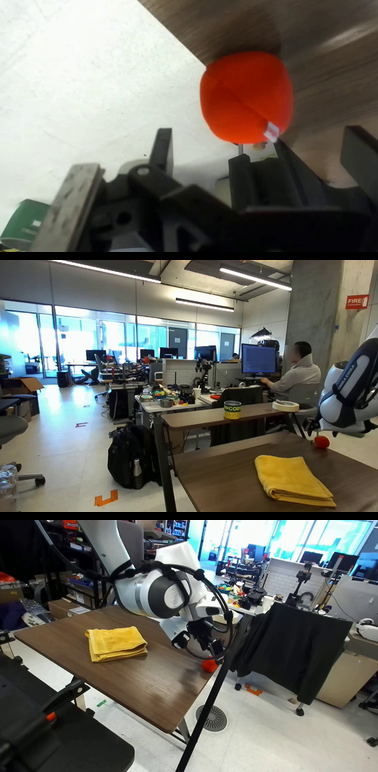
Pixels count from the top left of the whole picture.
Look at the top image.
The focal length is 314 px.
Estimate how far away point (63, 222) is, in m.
0.088
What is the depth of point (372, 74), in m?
0.185
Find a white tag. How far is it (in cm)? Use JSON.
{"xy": [272, 130], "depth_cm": 15.7}
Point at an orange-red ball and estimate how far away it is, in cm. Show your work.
Pixel: (244, 96)
Endpoints: (199, 102), (292, 94)
Size in the image = √((292 − 199)² + (102 − 94)²) = 93 px
Real size ≈ 4.9 cm
Depth = focal length × real size / size in the image = 314 × 4.9 / 93 = 16.5 cm
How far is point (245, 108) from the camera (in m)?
0.153
